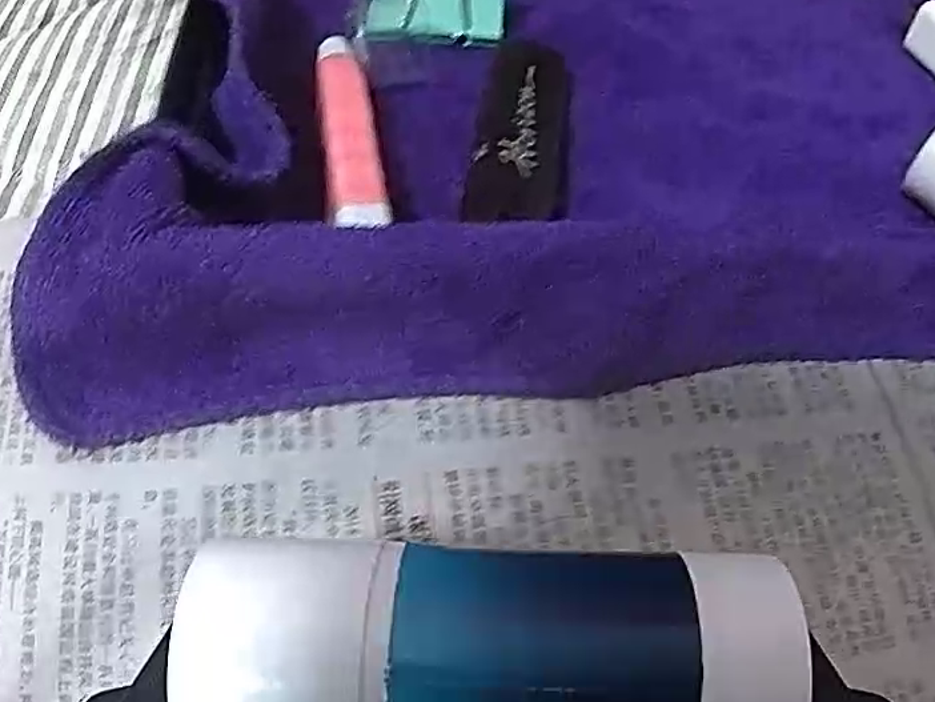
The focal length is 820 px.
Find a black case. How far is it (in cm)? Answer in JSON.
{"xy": [522, 133], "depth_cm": 19.7}
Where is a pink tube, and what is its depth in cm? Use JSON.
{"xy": [352, 140], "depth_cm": 18.4}
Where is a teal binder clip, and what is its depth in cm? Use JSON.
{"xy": [438, 0], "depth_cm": 22.9}
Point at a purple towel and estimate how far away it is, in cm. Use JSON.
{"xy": [702, 273], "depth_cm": 15.7}
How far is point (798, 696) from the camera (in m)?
0.086
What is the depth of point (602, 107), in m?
0.225
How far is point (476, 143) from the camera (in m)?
0.196
